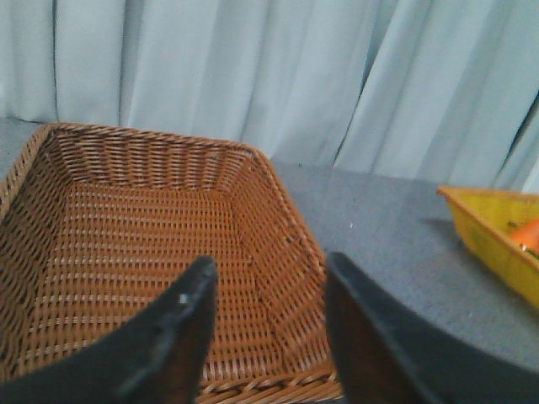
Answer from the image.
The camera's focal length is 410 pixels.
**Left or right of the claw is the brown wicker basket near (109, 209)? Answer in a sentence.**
To bring the tool in line with the brown wicker basket near (109, 209), nudge it left.

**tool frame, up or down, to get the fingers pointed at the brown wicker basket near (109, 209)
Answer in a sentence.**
For pointing at the brown wicker basket near (109, 209), the required vertical shift in the end effector's frame is down.

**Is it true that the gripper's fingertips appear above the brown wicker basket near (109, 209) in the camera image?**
No.

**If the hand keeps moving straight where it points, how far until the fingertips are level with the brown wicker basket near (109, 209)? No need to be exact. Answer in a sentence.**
The gripper's remaining advance to be level with the brown wicker basket near (109, 209) is 28 centimeters.

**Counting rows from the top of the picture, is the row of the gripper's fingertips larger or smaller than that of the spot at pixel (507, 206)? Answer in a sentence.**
The row number is larger for the gripper's fingertips.

